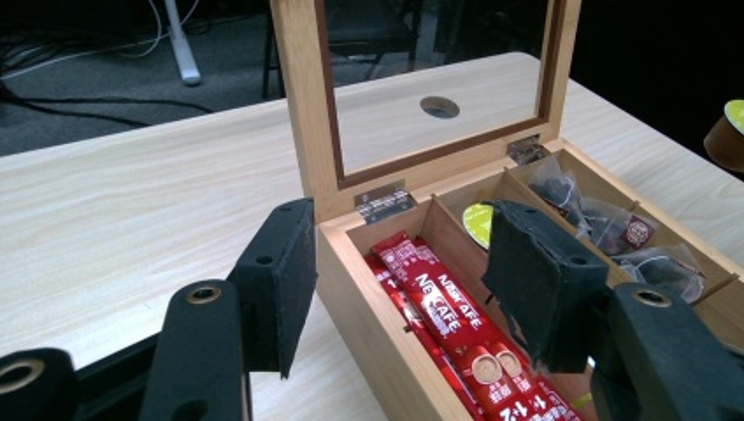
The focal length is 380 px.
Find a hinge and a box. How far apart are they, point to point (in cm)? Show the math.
Hinge: pixel (383, 202), depth ≈ 24.4 cm
Box: pixel (464, 171), depth ≈ 27.4 cm
Gap in the image plane ≈ 6.3 cm
Depth gap = 27.4 − 24.4 = 3.0 cm
Total distance = √(gap in the image plane² + depth gap²) = √(6.3² + 3.0²) = 7.0 cm
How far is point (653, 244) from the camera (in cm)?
26.5
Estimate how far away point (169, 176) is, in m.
0.337
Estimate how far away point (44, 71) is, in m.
1.467
